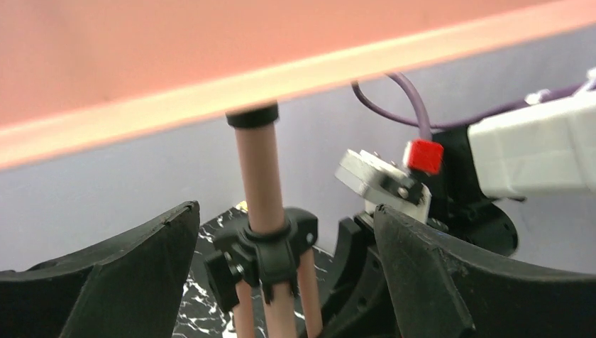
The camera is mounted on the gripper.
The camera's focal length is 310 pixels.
Tell me how far into the scene pixel (511, 141) sits, measured from the camera. I need it in centimetres. Use a full sentence.

The depth of pixel (511, 141) is 19.9 centimeters.

Looking at this photo, what's the depth of pixel (548, 135) (centimetres)? Use a full sentence.

Pixel (548, 135) has a depth from the camera of 18.2 centimeters.

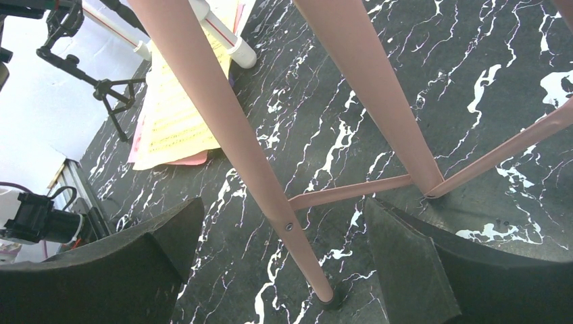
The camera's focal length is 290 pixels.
Tell me how far into the scene pixel (390, 155) sits, measured from the camera. I need it in centimetres. Use a full sentence.

The depth of pixel (390, 155) is 29.3 centimeters.

Looking at this photo, what's the depth of pixel (146, 246) (centimetres)? Use a full sentence.

Pixel (146, 246) has a depth from the camera of 9.0 centimeters.

